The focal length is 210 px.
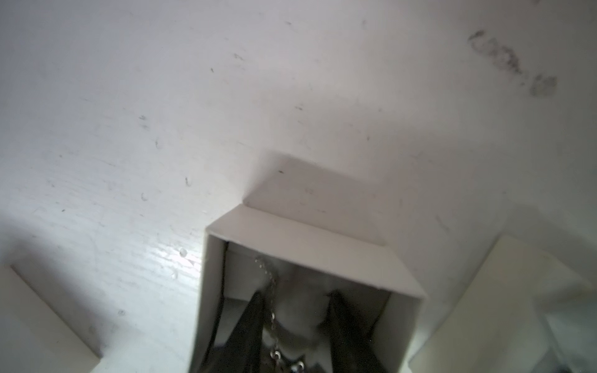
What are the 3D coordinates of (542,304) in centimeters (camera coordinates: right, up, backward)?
(8.7, -4.0, -7.4)

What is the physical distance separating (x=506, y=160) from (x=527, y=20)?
5.1cm

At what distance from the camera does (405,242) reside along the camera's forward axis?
0.314ft

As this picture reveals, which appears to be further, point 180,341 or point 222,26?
point 180,341

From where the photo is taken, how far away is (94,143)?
98mm

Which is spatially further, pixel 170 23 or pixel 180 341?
pixel 180 341

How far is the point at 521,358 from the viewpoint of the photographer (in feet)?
0.252

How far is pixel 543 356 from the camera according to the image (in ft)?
0.245

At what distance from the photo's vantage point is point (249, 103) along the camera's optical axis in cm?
9.1

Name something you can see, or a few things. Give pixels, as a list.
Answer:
- necklace (273, 310)

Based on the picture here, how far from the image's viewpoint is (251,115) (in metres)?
0.091

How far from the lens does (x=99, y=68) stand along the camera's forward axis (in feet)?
0.305

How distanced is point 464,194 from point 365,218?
0.043 m

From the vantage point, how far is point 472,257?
95 millimetres

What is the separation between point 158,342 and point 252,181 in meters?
0.097

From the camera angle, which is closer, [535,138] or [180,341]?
[535,138]

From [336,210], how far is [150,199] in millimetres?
88

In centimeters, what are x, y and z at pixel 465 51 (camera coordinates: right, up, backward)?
(6.8, 5.0, -8.4)
